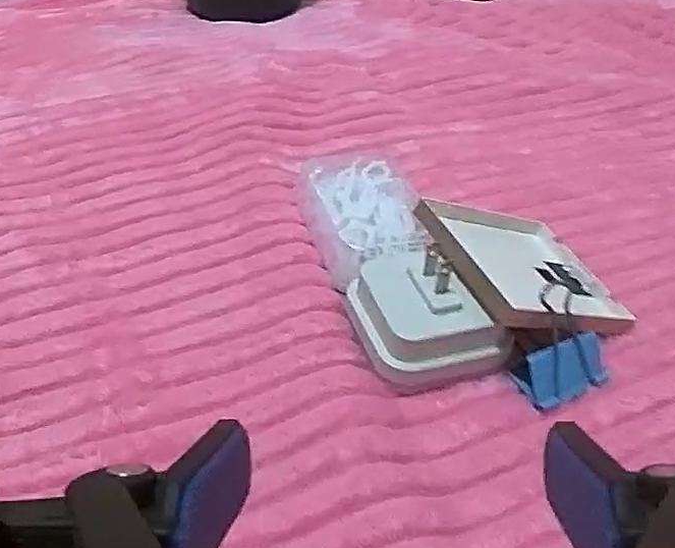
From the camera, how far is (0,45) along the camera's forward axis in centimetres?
59.6

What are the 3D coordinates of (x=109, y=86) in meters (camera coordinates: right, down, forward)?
(-0.170, -0.137, 0.534)

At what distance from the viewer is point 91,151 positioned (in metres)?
0.462

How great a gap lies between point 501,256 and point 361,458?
0.419 feet

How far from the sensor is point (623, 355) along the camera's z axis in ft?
1.101

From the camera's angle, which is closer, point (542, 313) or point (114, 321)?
point (542, 313)

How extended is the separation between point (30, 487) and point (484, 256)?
8.59 inches

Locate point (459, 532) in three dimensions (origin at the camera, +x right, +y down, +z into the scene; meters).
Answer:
(0.043, 0.093, 0.260)

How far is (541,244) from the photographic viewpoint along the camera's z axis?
40.1 centimetres

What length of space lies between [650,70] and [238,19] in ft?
1.217

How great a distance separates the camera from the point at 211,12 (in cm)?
66.6

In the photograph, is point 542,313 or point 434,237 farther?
point 434,237

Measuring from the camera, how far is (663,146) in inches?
19.97

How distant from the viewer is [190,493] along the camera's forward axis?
0.374ft

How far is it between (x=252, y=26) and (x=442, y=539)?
1.673 ft

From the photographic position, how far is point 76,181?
435 millimetres

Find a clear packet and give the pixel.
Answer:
(352, 205)
